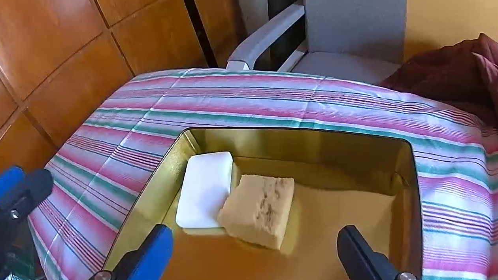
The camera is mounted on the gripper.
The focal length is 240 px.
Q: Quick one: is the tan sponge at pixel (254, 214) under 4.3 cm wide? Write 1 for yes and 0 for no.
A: 0
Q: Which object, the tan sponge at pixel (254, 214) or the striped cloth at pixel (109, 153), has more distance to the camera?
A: striped cloth
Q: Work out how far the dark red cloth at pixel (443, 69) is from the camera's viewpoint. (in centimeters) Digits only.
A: 31.3
